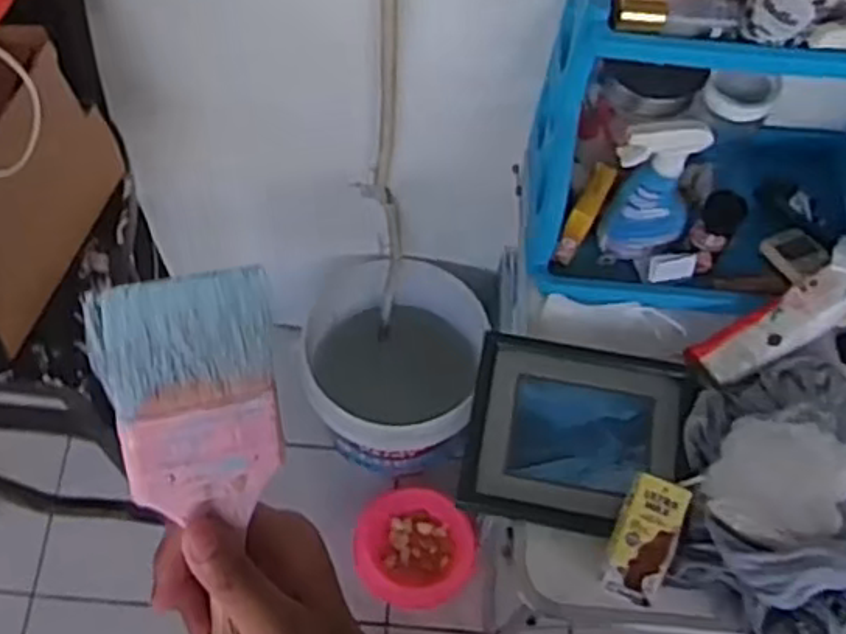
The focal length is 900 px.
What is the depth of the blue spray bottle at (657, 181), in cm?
96.6
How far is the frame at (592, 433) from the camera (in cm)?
95.5
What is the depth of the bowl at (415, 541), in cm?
152.9
